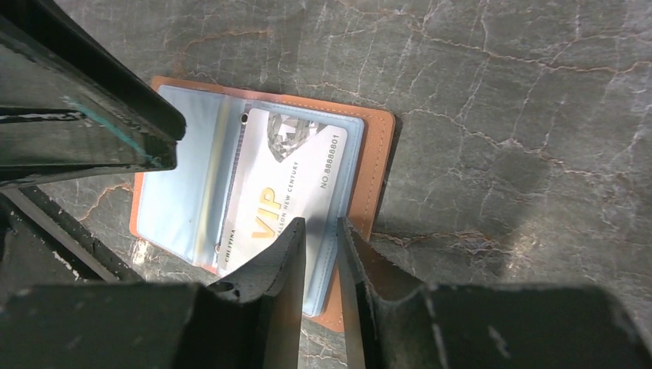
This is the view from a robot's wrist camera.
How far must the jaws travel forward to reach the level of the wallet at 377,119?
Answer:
About 1.4 in.
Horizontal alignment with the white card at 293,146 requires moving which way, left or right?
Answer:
For the white card at 293,146, it's left.
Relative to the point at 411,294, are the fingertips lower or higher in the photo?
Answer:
The fingertips are higher in the photo.
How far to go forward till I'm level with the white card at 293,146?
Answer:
1.4 in ahead.
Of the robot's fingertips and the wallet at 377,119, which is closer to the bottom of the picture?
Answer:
The robot's fingertips are nearer the bottom of the picture than the wallet at 377,119.
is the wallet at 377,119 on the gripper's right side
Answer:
Yes
